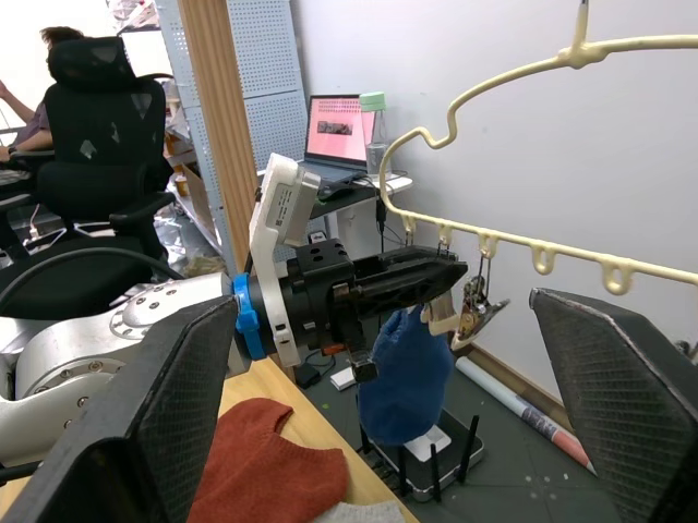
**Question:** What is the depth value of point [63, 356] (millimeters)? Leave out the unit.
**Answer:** 207

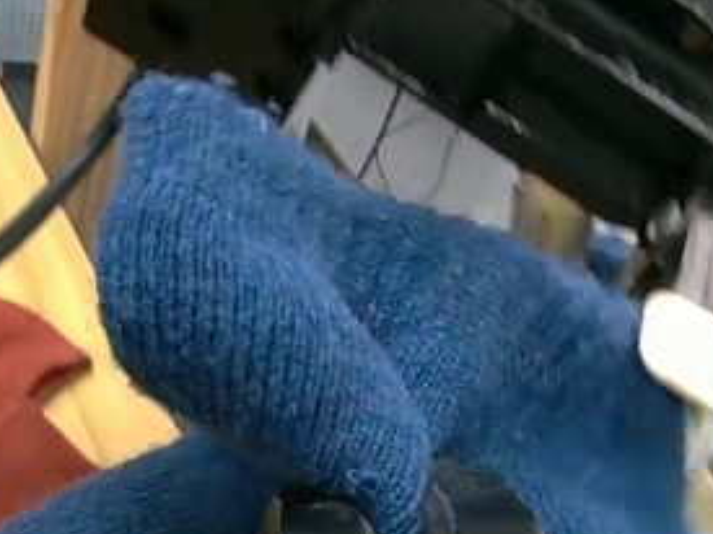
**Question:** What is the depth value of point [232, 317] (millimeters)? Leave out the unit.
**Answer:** 85

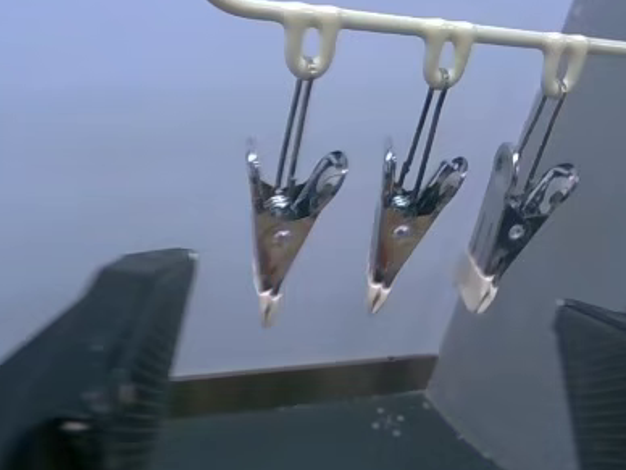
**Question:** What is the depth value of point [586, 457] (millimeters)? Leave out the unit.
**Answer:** 90

